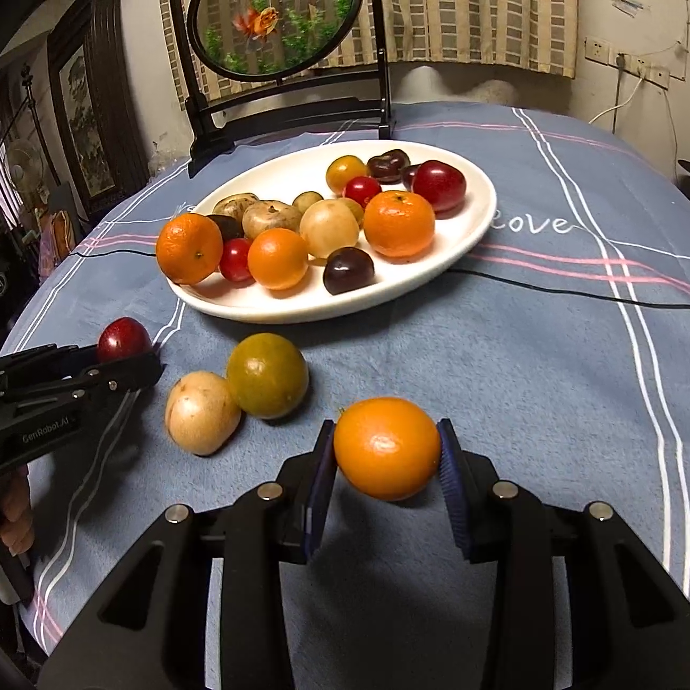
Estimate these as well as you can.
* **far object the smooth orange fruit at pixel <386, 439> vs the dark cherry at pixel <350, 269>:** The dark cherry.
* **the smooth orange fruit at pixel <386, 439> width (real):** 1.4 inches.
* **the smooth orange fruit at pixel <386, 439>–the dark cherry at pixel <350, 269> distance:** 4.0 inches.
